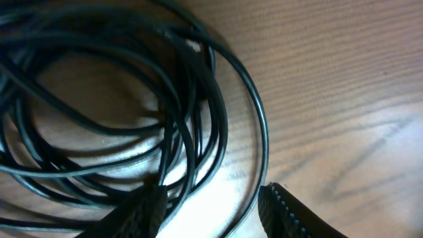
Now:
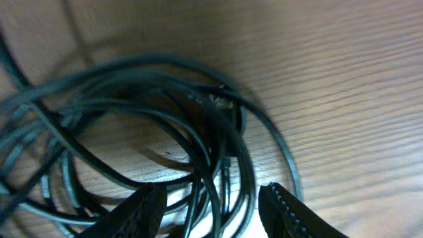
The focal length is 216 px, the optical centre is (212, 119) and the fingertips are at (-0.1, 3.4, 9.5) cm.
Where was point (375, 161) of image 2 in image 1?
[328, 105]
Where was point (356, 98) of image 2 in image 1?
[315, 45]
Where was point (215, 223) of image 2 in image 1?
[188, 167]
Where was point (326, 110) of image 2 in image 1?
[289, 57]
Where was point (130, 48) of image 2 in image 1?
out of view
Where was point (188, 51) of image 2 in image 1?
out of view
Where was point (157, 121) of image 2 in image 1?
[125, 66]
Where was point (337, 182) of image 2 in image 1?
[297, 125]
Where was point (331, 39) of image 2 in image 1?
out of view
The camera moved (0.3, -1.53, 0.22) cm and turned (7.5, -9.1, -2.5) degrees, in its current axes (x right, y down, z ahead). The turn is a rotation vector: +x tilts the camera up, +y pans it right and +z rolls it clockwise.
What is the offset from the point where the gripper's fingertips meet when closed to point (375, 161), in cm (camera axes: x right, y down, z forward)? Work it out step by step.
In image 1: (328, 105)
Lens distortion: small, but there's too little parallax to triangulate reliably
Depth ≈ 14.7 cm
Right of the camera = (x − centre x) × depth ÷ focal length = (375 − 212) × 14.7 ÷ 216 = 11.1 cm
Down from the camera = (y − centre y) × depth ÷ focal length = (161 − 119) × 14.7 ÷ 216 = 2.9 cm
Offset = (right, down, depth) − fingertips = (11.1, 2.9, 14.7) − (-0.1, 3.4, 9.5) = (11.2, -0.5, 5.2) cm
Between the fingers? no
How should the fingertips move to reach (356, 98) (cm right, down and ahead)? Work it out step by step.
In image 1: (315, 45)
Lens distortion: small
Without the rotation = (315, 45) rotated by (-7.5, 9.1, 2.5) degrees = (359, 76)
Disparity in y = 76 − 98 = -22 px
Pixels from centre = 76 − 119 = -43 px
Depth = (focal length × move down − pixels from centre × move ahead) ÷ disparity = (216 × (-1.53) − (-43) × 0.22) ÷ (-22) = (-330.48 − (-9.46)) ÷ (-22) = -321.02 ÷ (-22) = 14.6 cm
Right of the camera = (x − centre x) × depth ÷ focal length = (356 − 212) × 14.6 ÷ 216 = 9.7 cm
Down from the camera = (y − centre y) × depth ÷ focal length = (98 − 119) × 14.6 ÷ 216 = -1.4 cm
Offset = (right, down, depth) − fingertips = (9.7, -1.4, 14.6) − (-0.1, 3.4, 9.5) = (9.8, -4.8, 5.1) cm
Between the fingers? no
